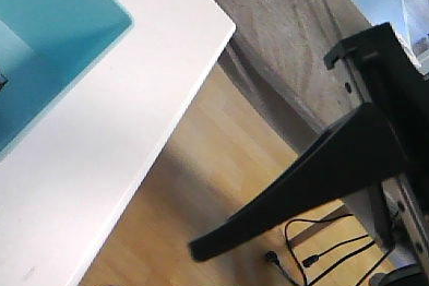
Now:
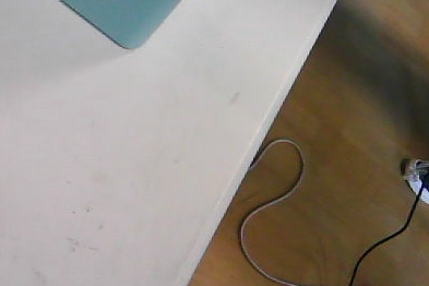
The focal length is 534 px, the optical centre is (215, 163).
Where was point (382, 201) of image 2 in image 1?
out of view
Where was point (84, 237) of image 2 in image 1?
out of view
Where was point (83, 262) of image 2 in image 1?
out of view
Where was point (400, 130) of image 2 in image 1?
[224, 278]
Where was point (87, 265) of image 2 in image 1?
out of view
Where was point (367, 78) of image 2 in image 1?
[195, 227]
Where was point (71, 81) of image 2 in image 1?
out of view
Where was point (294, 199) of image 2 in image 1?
out of view
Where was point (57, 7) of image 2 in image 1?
out of view
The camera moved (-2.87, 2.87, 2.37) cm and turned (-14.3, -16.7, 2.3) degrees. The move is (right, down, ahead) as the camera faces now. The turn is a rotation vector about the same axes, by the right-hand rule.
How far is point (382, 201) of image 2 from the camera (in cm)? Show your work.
Match in image 1: out of view, so can't triangulate
Estimated depth: about 138.4 cm
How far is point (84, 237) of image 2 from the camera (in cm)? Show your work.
Match in image 1: out of view, so can't triangulate
Estimated depth: about 31.4 cm
